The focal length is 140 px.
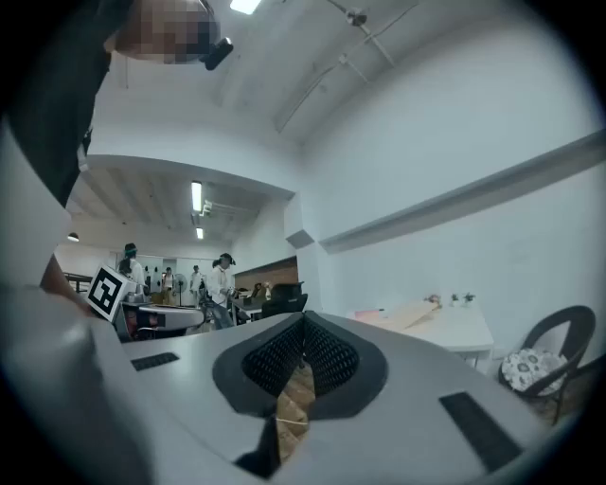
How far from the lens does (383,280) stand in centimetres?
114.1

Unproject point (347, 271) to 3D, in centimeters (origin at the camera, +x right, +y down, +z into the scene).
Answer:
(46.1, 33.0, 147.3)

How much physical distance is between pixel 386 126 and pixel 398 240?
1.062 m

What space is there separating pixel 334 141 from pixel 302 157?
2.140ft

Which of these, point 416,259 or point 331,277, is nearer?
point 416,259

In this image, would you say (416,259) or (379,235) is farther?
(379,235)

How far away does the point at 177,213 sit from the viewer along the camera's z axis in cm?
392.2

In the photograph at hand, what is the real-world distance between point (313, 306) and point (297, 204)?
1.222m

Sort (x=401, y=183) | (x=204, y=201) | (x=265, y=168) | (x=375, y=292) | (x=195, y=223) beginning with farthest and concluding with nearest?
(x=195, y=223) → (x=204, y=201) → (x=265, y=168) → (x=375, y=292) → (x=401, y=183)

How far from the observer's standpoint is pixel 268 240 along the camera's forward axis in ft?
9.500

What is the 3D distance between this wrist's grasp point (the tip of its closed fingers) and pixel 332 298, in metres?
1.599

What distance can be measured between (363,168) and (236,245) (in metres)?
5.276

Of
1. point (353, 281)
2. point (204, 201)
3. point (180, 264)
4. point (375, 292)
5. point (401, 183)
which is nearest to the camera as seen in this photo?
point (401, 183)

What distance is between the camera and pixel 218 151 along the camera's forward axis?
1.281 metres

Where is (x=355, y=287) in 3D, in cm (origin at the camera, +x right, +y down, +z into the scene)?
(52.4, 47.6, 136.4)

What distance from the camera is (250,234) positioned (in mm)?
3950

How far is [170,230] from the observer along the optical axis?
14.665 ft

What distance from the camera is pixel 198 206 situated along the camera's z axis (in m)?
2.924

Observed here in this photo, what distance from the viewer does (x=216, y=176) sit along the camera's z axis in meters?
1.331

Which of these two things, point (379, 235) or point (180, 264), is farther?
point (180, 264)

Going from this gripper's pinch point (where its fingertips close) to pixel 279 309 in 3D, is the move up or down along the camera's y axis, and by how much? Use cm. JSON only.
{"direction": "down", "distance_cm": 57.3}

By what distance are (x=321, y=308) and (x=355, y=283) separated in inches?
17.56

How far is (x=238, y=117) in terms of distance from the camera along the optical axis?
151.8 centimetres

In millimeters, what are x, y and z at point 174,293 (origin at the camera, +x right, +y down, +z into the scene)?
(-4747, 1942, 4043)

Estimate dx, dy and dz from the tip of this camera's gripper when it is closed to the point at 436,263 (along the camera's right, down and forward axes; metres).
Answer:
(0.975, 0.118, 0.716)

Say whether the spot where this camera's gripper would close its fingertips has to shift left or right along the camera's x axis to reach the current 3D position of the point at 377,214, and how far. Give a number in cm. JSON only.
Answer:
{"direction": "right", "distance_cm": 61.4}

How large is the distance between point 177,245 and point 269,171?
5504mm
